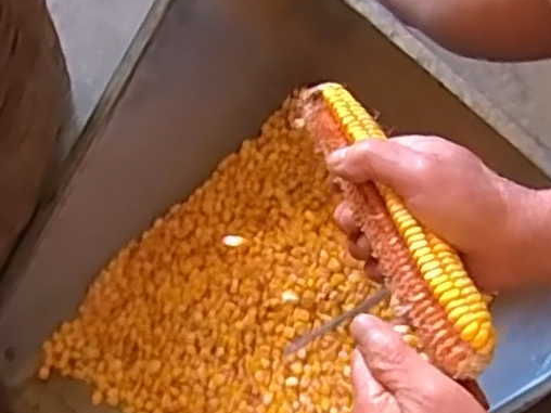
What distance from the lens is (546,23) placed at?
51.2 centimetres

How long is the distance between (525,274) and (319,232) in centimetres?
35.5

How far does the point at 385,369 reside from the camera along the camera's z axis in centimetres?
38.9

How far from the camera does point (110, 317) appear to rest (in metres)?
0.74

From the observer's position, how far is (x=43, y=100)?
0.62m

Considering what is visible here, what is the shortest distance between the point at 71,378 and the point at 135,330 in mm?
70

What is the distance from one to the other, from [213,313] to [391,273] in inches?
12.78

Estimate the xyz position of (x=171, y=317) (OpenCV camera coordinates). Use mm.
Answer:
(-96, 105, 724)

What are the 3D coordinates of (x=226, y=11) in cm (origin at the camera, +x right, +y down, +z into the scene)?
(-4.0, -16.4, 64.8)

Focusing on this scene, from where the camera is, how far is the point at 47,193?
0.69 metres

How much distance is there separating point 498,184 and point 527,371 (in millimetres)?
241

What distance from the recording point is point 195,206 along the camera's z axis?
0.77m

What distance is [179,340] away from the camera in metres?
0.71

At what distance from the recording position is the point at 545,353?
0.58m

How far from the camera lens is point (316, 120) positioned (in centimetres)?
47.7

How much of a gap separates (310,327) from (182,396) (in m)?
0.13

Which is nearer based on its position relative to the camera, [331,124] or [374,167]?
[374,167]

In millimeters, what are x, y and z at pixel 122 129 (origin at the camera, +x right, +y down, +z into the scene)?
(-130, -65, 668)

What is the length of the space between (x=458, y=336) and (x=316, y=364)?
12.95 inches
